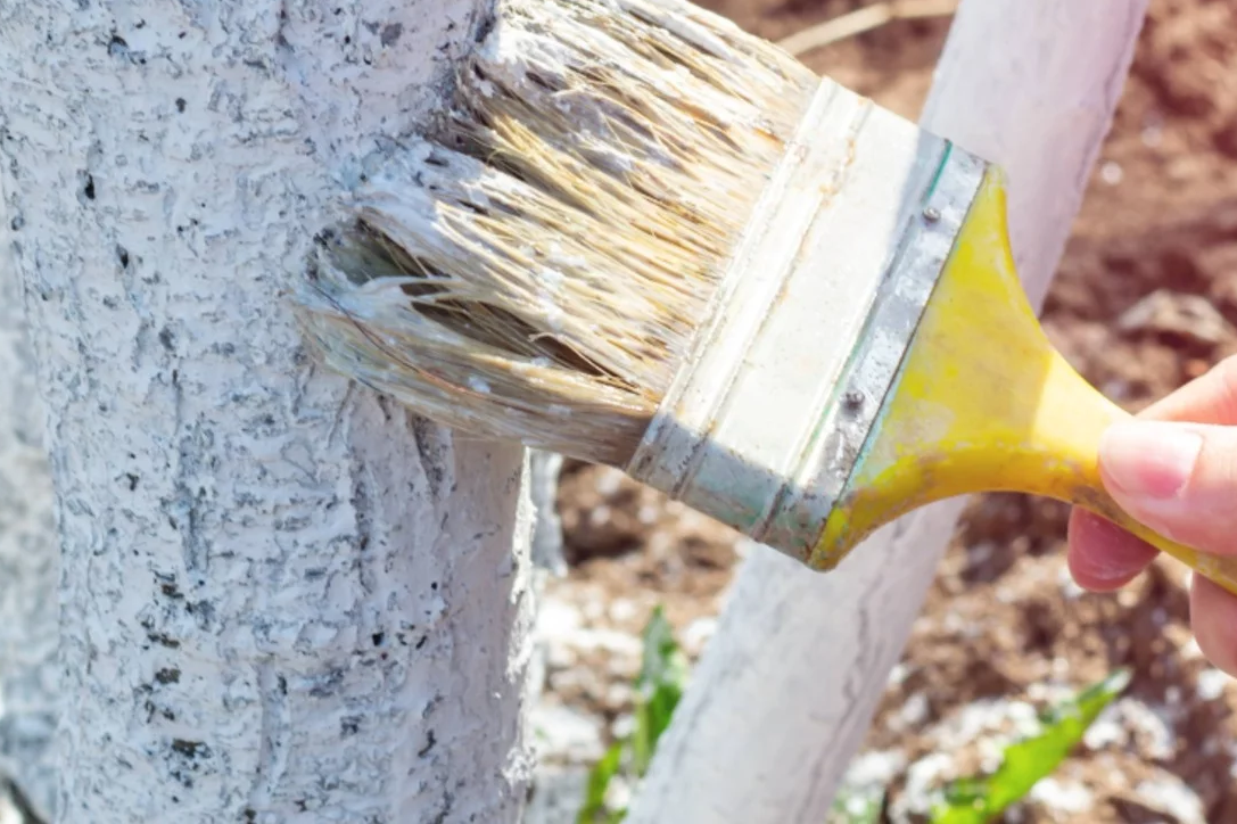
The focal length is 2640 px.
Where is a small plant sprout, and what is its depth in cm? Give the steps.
Pixel: (1027, 759)
Opposite edges: (933, 823), (1128, 676)
Span in pixels = √((1128 − 933)² + (823 − 676)²) = 244 px
Actual span ≈ 6.2 cm
Depth = focal length × actual span / span in pixels = 2640 × 6.2 / 244 = 67.1 cm
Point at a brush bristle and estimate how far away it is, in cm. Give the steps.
Pixel: (559, 212)
Opposite edges: (415, 409), (703, 11)
Span in pixels = √((703 − 415)² + (409 − 11)²) = 491 px
Actual span ≈ 8.4 cm
Depth = focal length × actual span / span in pixels = 2640 × 8.4 / 491 = 45.2 cm
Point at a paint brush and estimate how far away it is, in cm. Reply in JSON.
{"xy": [791, 323], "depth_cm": 45.7}
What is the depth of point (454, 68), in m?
0.443
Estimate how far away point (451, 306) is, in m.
0.441
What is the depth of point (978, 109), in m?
0.535
